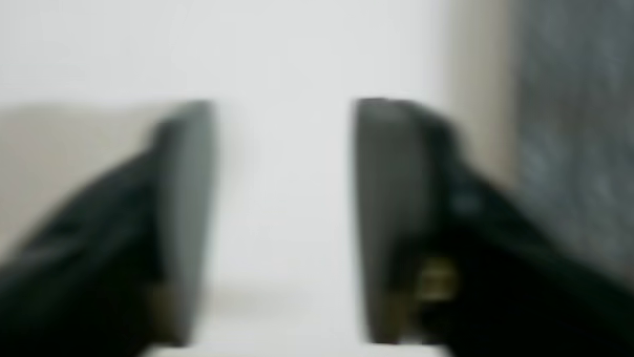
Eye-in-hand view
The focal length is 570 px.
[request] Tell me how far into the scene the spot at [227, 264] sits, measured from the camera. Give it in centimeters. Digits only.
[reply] 19.4
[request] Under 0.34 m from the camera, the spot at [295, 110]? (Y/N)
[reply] Y
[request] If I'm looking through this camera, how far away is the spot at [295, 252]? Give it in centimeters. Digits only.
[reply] 18.4
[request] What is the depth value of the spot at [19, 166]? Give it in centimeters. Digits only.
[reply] 21.8
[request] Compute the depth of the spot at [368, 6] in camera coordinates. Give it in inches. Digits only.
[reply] 6.0
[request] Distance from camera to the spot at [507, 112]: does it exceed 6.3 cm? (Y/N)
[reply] Y
